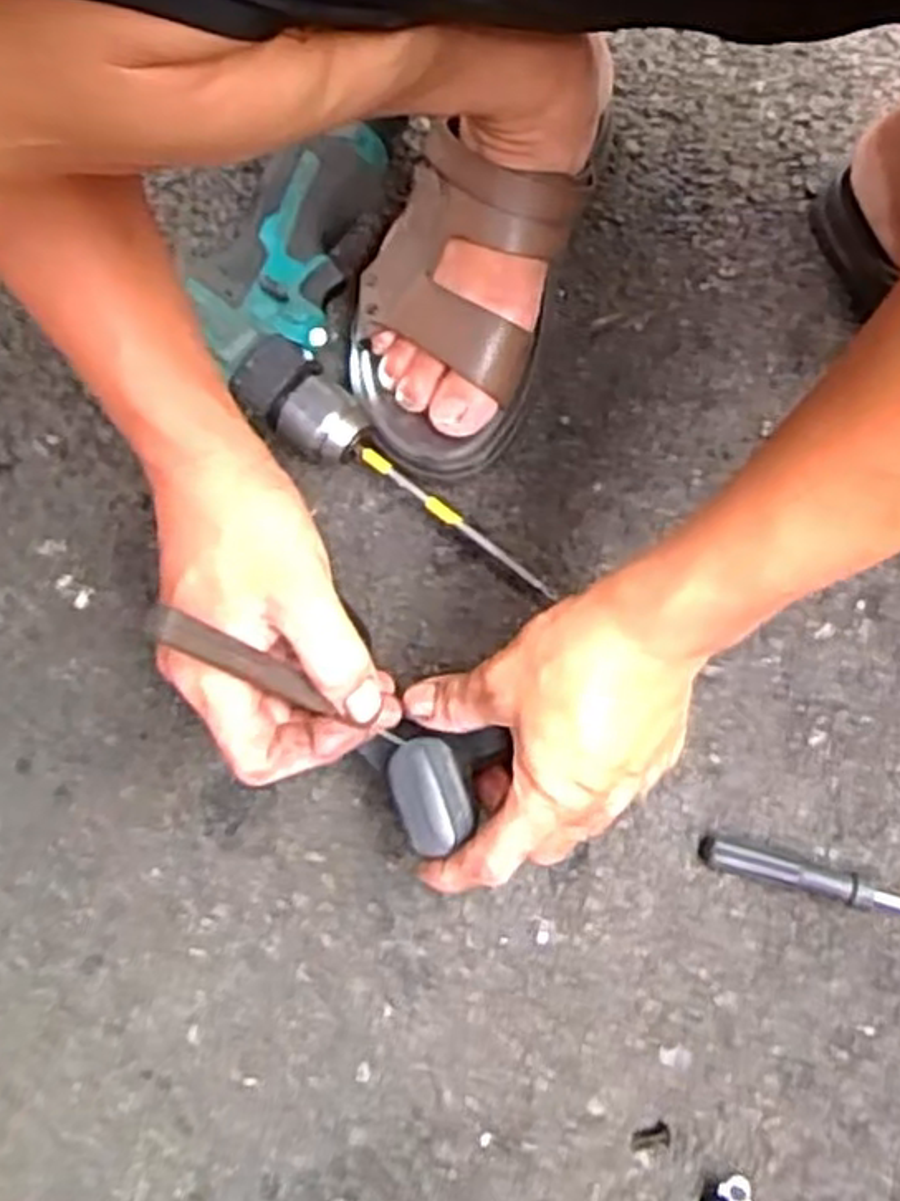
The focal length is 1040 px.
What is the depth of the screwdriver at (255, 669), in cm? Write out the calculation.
Opposite edges: (150, 621), (335, 708)
True span across the line of sight ≈ 7.7 cm
Span in the image = √((335 - 150)² + (708 - 621)²) = 204 px
Depth = focal length × true span / span in the image = 1040 × 7.7 / 204 = 39.3 cm
